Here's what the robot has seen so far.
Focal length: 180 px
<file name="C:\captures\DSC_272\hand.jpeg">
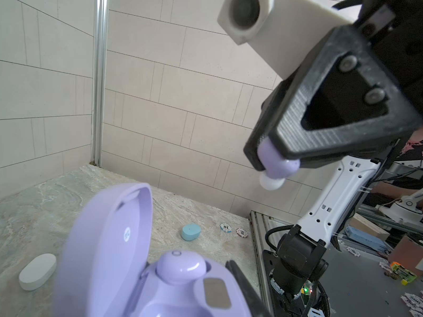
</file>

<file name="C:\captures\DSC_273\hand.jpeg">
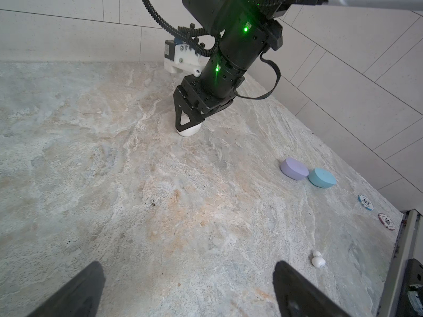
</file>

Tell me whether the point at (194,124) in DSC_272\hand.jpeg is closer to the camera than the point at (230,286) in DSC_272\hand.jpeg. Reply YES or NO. NO
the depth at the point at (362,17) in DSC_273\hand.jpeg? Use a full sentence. The range from the camera to the point at (362,17) in DSC_273\hand.jpeg is 565 millimetres.
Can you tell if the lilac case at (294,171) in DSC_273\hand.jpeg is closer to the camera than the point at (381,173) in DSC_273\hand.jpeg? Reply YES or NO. YES
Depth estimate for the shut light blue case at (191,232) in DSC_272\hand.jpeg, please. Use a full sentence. From the lens, the shut light blue case at (191,232) in DSC_272\hand.jpeg is about 494 millimetres away.
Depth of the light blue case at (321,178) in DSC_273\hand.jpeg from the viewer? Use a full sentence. Seen from the camera, the light blue case at (321,178) in DSC_273\hand.jpeg lies at a depth of 452 millimetres.
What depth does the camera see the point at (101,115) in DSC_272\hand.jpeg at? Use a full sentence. From where the picture was taken, the point at (101,115) in DSC_272\hand.jpeg is about 717 millimetres away.
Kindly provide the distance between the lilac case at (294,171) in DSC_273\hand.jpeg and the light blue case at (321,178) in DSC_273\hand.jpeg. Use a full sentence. The light blue case at (321,178) in DSC_273\hand.jpeg lies at a distance from the lilac case at (294,171) in DSC_273\hand.jpeg of about 73 millimetres.
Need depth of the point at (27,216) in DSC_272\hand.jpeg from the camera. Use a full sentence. Along the camera's viewing axis, the point at (27,216) in DSC_272\hand.jpeg is 389 millimetres out.
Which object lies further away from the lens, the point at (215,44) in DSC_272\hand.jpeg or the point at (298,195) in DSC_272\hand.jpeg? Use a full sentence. Of the two, the point at (215,44) in DSC_272\hand.jpeg and the point at (298,195) in DSC_272\hand.jpeg, the farther is the point at (298,195) in DSC_272\hand.jpeg.
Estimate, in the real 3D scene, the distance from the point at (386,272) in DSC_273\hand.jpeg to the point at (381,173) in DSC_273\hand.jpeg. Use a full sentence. Measured in 3D, the distance from the point at (386,272) in DSC_273\hand.jpeg to the point at (381,173) in DSC_273\hand.jpeg is 328 millimetres.
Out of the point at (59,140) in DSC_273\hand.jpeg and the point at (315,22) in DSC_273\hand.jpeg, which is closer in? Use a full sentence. Of the point at (59,140) in DSC_273\hand.jpeg and the point at (315,22) in DSC_273\hand.jpeg, nearest the camera position is the point at (59,140) in DSC_273\hand.jpeg.
